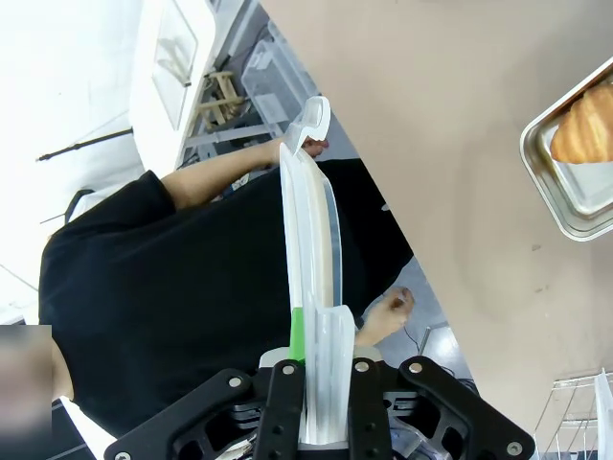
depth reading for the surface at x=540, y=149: 30.2 centimeters.
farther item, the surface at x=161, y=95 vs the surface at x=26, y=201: The surface at x=26, y=201.
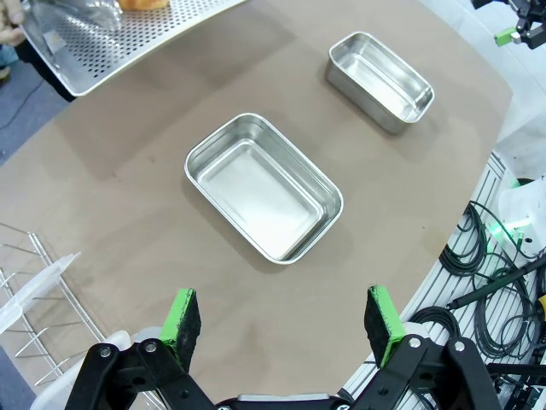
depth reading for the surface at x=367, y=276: 41.2 centimeters.
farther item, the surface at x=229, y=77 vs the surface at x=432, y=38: The surface at x=432, y=38.
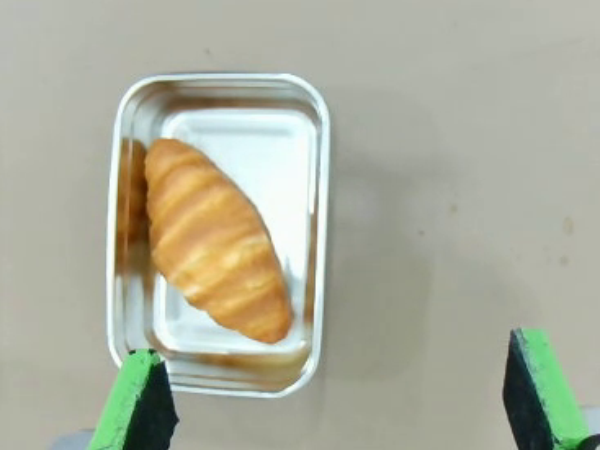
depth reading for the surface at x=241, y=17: 38.8 centimeters.
